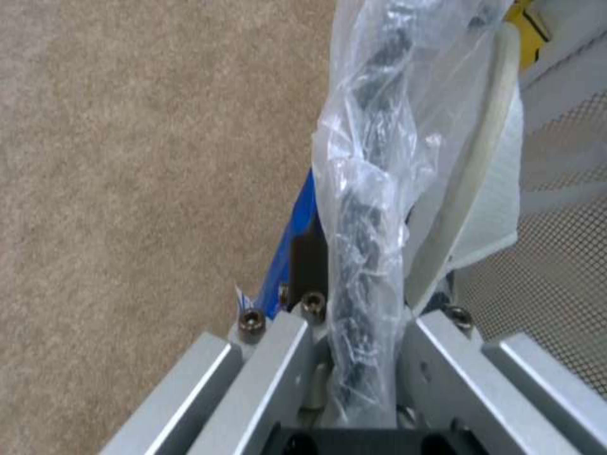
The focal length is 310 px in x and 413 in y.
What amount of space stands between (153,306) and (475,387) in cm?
35.5

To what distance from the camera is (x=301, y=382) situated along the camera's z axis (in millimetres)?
86

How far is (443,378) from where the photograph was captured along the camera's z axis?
74 mm

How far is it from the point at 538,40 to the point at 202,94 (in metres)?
0.381

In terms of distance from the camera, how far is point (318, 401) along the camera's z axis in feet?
0.314

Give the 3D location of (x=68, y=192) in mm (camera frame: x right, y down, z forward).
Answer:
(-288, -35, 374)

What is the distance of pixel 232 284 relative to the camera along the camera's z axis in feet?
1.193

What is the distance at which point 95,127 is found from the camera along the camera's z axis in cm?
39.8

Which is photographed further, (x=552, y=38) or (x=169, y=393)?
(x=552, y=38)

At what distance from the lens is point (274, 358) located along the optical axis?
7.5cm

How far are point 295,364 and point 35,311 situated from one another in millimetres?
393

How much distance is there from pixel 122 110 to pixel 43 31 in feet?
0.498

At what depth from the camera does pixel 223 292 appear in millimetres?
361

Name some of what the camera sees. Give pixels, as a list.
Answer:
- crinkly liner bag (372, 189)

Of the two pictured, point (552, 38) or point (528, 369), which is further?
point (552, 38)

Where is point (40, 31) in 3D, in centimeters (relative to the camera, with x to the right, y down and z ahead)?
(-36.6, -20.8, 42.5)

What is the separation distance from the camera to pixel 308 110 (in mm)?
432

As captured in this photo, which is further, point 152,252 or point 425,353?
point 152,252
